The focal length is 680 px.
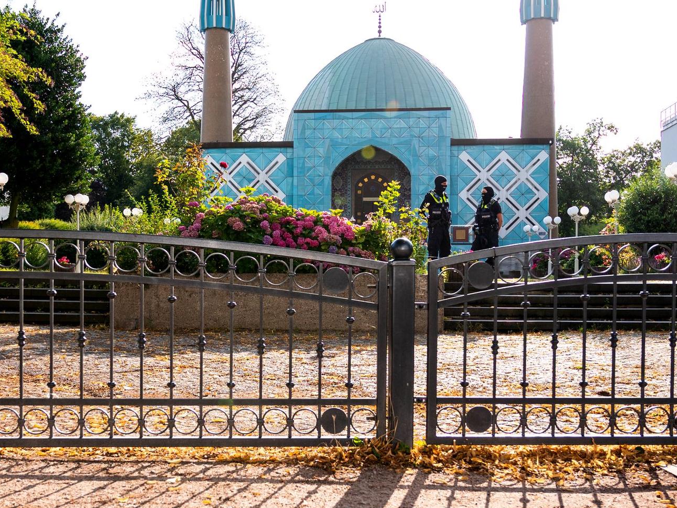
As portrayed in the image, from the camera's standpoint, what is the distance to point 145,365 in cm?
743

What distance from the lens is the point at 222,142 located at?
28216 mm

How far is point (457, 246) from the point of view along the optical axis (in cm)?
2468

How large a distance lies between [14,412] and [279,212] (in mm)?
7177

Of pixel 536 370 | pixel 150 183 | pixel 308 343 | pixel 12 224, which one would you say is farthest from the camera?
pixel 150 183

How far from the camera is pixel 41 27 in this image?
31.2m

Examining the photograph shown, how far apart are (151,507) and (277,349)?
18.9 feet

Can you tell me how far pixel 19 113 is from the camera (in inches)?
807

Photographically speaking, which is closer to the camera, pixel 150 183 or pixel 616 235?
pixel 616 235

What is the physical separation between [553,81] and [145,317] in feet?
72.5

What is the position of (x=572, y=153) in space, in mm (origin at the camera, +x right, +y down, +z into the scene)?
(17344, -7484, 49245)

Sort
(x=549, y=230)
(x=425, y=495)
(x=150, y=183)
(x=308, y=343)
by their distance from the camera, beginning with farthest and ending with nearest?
1. (x=150, y=183)
2. (x=549, y=230)
3. (x=308, y=343)
4. (x=425, y=495)

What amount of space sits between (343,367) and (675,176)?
1390cm

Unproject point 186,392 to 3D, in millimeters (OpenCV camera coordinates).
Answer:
(-1336, 1222, 6034)

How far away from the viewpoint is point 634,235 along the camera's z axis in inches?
160

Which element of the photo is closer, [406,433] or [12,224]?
[406,433]

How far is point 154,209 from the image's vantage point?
56.3 feet

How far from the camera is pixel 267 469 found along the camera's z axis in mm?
3825

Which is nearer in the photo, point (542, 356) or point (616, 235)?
point (616, 235)

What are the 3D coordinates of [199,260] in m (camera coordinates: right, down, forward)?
(-0.83, 0.04, 4.09)

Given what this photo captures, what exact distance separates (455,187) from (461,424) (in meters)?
22.4

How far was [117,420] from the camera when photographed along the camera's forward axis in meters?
5.04

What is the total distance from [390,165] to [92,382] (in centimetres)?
2225
